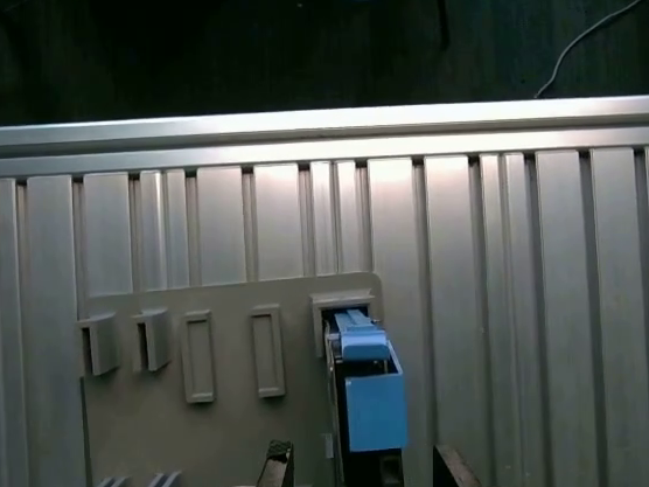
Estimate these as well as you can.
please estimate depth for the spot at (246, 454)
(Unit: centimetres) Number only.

30.9

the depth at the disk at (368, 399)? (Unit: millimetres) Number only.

161

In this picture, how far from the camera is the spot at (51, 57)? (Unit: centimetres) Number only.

120.0

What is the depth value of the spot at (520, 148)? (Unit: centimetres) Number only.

32.4

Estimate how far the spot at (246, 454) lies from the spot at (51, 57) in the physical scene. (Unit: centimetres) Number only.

126.2

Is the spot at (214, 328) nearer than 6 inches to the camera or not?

no

